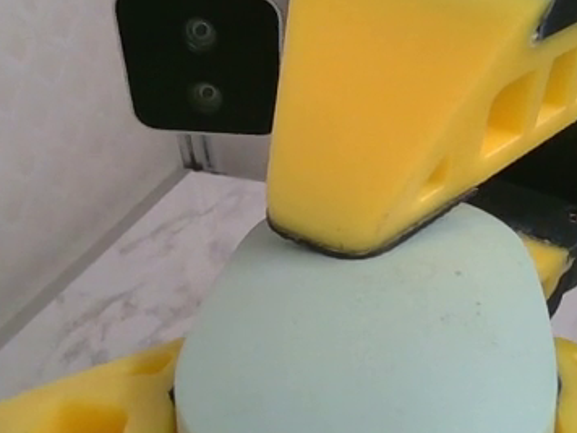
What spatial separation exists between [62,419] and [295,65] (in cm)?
4.9

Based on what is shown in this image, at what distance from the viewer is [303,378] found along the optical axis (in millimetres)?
64

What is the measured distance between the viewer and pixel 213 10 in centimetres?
15.1

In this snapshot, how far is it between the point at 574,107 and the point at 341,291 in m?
0.047

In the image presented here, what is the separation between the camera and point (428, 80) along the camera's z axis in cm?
7.2

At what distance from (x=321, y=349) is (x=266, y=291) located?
0.012 meters

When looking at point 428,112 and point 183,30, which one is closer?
point 428,112

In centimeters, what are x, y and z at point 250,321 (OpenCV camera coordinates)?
(-0.4, 1.1, 7.1)

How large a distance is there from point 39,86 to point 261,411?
0.650 metres

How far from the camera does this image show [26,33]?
620mm

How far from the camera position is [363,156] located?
75mm

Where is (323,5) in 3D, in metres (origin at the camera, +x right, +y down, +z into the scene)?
(0.004, -0.026, 0.077)

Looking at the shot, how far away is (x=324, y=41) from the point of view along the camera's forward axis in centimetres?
7.7

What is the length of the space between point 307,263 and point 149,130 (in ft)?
2.556

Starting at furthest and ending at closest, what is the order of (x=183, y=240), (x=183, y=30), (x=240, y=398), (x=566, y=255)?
(x=183, y=240)
(x=183, y=30)
(x=566, y=255)
(x=240, y=398)

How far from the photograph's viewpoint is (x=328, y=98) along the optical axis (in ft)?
0.253

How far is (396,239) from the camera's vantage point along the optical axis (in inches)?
3.12

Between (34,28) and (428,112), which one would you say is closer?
(428,112)

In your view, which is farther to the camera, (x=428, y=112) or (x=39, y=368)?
(x=39, y=368)

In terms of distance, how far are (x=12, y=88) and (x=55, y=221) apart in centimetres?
15.4

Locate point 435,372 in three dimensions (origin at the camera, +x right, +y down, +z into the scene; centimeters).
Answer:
(1.5, 1.6, 6.3)

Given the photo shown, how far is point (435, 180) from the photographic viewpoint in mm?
78

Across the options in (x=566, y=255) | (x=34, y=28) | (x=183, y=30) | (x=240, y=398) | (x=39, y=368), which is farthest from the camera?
(x=34, y=28)
